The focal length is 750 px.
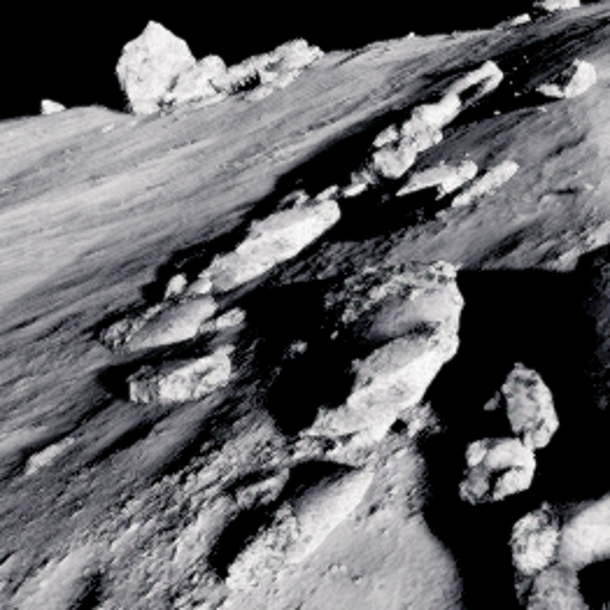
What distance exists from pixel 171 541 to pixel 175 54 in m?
29.9

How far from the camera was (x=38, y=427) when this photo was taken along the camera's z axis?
8284mm

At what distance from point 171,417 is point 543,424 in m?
3.70

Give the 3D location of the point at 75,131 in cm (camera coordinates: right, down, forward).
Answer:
(-894, -677, 3198)

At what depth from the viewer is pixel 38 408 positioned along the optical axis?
28.6 ft

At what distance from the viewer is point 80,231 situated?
58.3ft

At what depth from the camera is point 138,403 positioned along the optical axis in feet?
25.2

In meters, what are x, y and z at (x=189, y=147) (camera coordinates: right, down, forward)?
(-3.18, -4.43, 22.63)

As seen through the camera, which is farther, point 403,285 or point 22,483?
point 22,483

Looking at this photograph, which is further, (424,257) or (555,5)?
(555,5)

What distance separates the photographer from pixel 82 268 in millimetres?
14639

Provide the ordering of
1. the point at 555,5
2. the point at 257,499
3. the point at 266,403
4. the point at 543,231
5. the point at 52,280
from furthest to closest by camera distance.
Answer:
the point at 555,5 → the point at 52,280 → the point at 543,231 → the point at 266,403 → the point at 257,499

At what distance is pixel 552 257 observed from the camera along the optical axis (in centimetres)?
651

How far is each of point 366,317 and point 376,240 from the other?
2761 millimetres

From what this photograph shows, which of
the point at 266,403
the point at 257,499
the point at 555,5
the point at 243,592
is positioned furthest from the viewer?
the point at 555,5

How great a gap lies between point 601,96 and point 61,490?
8.40 m

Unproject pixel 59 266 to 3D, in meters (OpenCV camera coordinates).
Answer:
(-4.73, -0.67, 15.52)

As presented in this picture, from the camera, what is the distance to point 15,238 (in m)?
18.8

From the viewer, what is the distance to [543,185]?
816 cm

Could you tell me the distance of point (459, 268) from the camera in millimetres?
7214

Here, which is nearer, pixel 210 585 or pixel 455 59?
pixel 210 585

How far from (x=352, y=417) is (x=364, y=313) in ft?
4.63

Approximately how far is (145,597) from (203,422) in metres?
1.88
